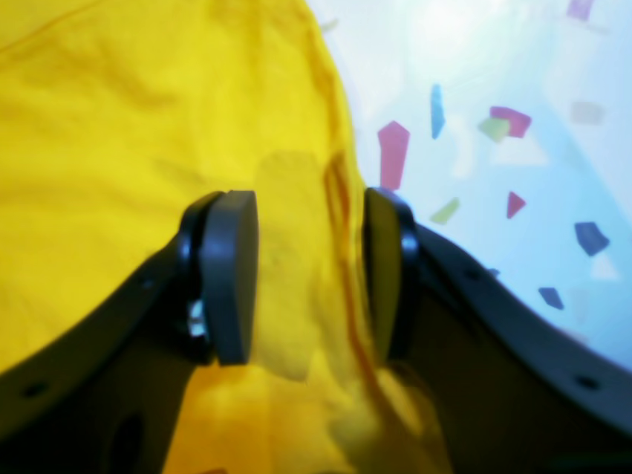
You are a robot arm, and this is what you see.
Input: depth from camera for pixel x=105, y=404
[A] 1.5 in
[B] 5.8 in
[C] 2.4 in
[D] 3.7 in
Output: [C] 2.4 in
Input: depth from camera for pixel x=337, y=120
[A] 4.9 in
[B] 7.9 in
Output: [A] 4.9 in
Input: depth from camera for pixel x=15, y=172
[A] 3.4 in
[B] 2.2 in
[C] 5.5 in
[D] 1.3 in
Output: [C] 5.5 in
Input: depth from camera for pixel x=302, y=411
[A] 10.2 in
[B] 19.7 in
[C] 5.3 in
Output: [C] 5.3 in
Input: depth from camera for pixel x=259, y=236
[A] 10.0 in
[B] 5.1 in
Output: [B] 5.1 in
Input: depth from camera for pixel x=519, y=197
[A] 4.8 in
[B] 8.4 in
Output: [A] 4.8 in
